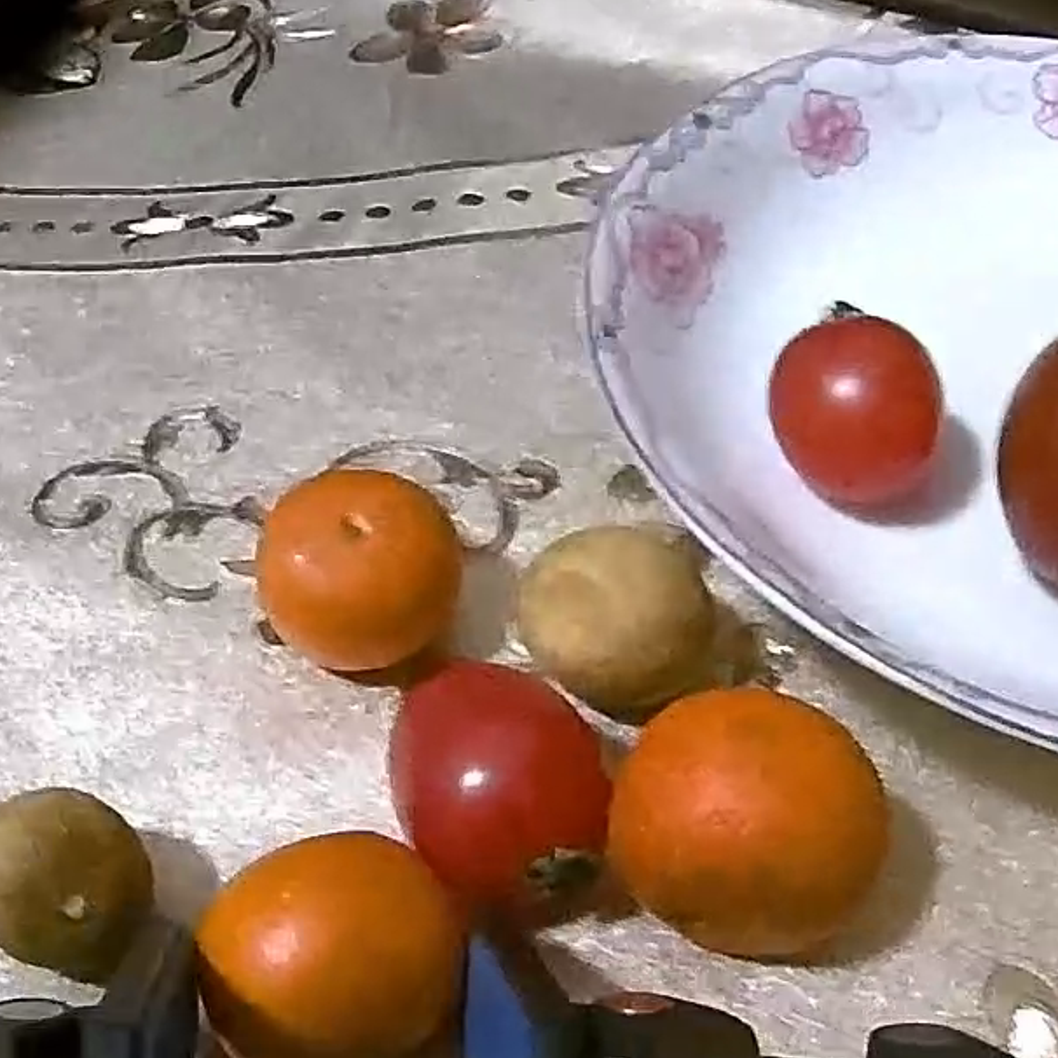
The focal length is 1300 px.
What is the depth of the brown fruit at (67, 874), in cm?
18.0
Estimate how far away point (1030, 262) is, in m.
0.22
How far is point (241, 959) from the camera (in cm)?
13.1
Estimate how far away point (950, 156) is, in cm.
23.1
